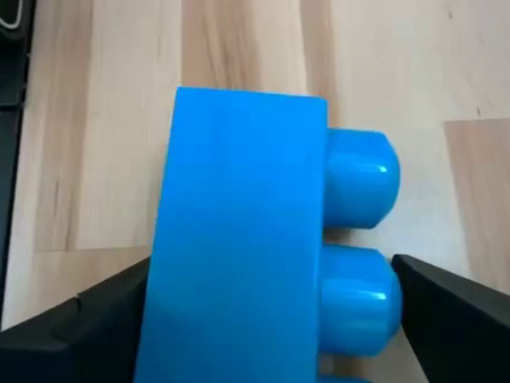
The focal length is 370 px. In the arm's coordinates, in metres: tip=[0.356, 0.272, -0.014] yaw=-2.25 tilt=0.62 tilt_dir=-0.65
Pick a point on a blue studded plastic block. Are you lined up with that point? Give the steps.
Blue studded plastic block: pixel (262, 249)
Where the gripper would land if lowered vertically: (284, 268)
Offset right in the picture ≈ -0.008 m
Offset up in the picture ≈ 0.002 m
Picture right, in the arm's axes = (cos(yaw), sin(yaw)) = (cos(-2.25), sin(-2.25)) = (-0.628, -0.778)
Picture up, in the arm's axes = (-sin(yaw), cos(yaw)) = (0.778, -0.628)
Move = offset right × picture right + offset up × picture up = -0.008 × (-0.628, -0.778) + 0.002 × (0.778, -0.628) = (0.007, 0.005) m
Target = tip + move = (0.356, 0.272) + (0.007, 0.005) = (0.363, 0.277) m
Distance to move = √(0.007² + 0.005²) = 0.009 m
Lined up (within 0.02 m)? 0.009 < 0.02, so yes
